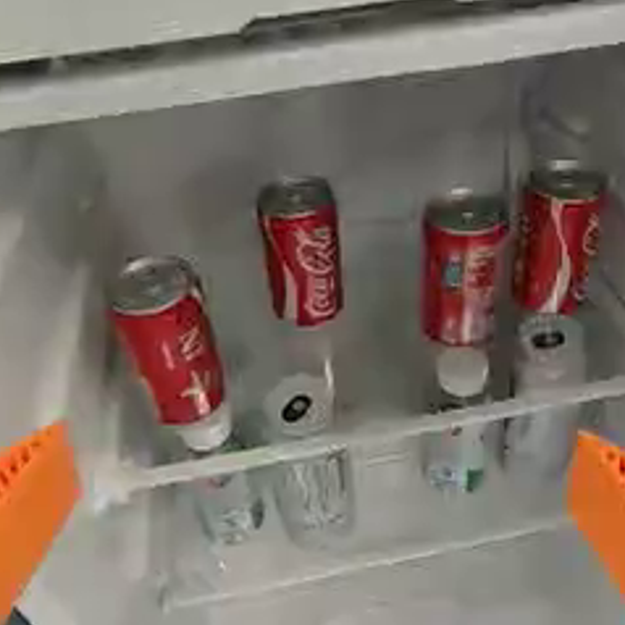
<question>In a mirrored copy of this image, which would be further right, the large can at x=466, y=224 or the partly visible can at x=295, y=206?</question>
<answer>the partly visible can</answer>
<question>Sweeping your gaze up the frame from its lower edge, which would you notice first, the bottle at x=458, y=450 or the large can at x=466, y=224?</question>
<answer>the bottle</answer>
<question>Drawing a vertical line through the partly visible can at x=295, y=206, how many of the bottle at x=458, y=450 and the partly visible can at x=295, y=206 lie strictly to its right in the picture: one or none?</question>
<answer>one</answer>
